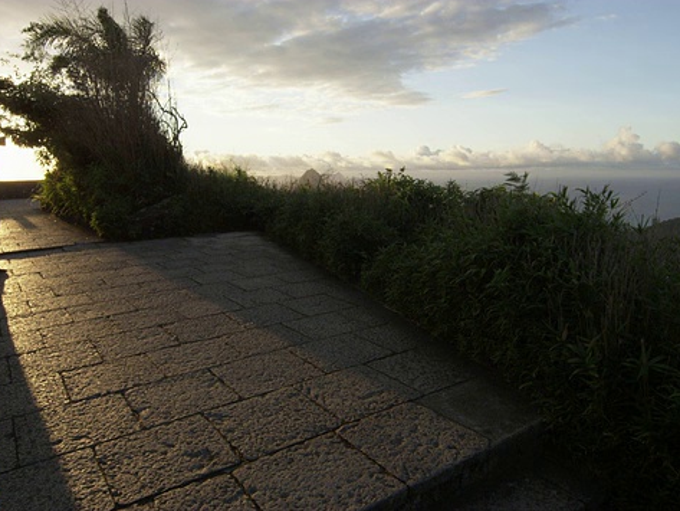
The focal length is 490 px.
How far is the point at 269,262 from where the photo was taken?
6169 mm

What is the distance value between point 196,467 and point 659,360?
2.29 m

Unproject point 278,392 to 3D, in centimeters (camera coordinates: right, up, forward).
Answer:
(-36, -79, 283)

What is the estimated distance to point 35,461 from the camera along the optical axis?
2155 mm

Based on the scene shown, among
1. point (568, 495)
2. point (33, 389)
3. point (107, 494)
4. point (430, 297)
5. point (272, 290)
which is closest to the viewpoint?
point (107, 494)

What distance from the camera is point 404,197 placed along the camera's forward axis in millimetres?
6032

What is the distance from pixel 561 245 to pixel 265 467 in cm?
235

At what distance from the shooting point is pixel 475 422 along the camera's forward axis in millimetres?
2622

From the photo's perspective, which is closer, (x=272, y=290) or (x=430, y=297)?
(x=430, y=297)

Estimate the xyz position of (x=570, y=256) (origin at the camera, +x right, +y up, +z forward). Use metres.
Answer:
(1.49, -0.01, 3.23)

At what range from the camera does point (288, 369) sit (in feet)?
10.3

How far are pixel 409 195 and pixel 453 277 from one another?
261 cm

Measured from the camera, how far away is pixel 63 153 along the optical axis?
32.2 ft

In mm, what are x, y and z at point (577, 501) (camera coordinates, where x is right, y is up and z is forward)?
(1098, -1140, 2301)

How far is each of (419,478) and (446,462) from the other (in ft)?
0.63

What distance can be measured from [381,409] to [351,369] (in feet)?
1.77

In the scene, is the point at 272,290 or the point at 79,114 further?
the point at 79,114

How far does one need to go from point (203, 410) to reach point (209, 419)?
98 millimetres

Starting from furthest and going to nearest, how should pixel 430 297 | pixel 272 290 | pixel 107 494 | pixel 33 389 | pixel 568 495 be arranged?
pixel 272 290 → pixel 430 297 → pixel 33 389 → pixel 568 495 → pixel 107 494

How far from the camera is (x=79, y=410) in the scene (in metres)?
2.57

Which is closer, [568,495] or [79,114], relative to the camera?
[568,495]

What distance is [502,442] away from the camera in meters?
2.45

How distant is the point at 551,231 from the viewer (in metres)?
3.36
